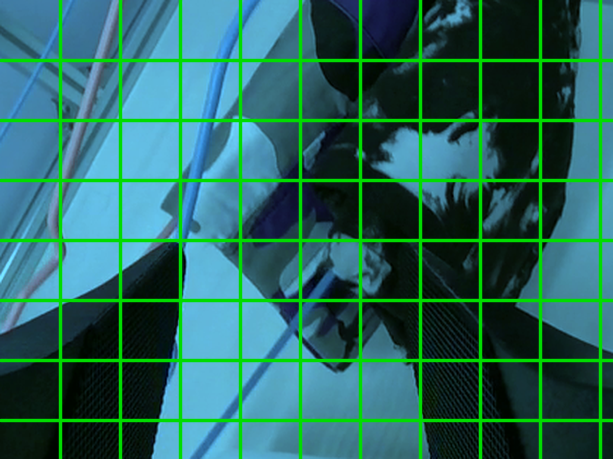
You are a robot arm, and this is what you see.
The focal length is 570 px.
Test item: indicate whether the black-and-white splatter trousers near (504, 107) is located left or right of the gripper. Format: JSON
{"value": "right"}
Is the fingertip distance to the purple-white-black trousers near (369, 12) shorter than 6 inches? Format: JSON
{"value": false}
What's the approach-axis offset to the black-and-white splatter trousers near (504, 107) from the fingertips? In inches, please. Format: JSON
{"value_in": 4.4}
